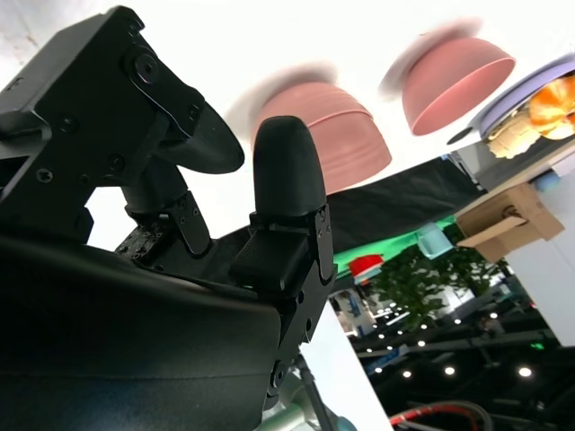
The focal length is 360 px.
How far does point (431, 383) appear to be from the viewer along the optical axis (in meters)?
4.101

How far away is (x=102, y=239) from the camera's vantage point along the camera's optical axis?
0.412 metres

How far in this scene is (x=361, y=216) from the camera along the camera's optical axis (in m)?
0.859

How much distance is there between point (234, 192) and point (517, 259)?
75.29 inches

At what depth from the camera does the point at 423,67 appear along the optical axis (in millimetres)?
375

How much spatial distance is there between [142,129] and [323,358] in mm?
1834

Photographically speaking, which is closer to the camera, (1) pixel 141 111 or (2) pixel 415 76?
(1) pixel 141 111

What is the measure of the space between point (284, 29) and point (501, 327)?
4141 millimetres

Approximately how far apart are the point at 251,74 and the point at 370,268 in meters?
0.714

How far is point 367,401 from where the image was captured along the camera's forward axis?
1.755 metres

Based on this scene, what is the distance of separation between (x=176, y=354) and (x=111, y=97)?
5.0cm

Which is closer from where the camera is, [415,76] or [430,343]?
[415,76]

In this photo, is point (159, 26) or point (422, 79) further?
point (422, 79)

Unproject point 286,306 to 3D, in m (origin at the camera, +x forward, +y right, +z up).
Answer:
(0.108, -0.001, -0.027)

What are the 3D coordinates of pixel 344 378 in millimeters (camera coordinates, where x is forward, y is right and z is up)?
(1752, 271, -796)

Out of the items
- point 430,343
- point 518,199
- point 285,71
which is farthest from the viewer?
point 430,343

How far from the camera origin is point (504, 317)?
353.4cm

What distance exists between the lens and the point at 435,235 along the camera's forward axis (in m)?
0.924

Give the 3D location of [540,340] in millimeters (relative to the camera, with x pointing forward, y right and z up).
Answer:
(3329, 2382, -1166)

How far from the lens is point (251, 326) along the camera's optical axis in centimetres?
7.9

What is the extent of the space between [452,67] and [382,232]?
0.555 m

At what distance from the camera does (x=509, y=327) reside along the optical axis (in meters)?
3.530

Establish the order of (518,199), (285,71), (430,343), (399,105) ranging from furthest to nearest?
(430,343)
(518,199)
(399,105)
(285,71)
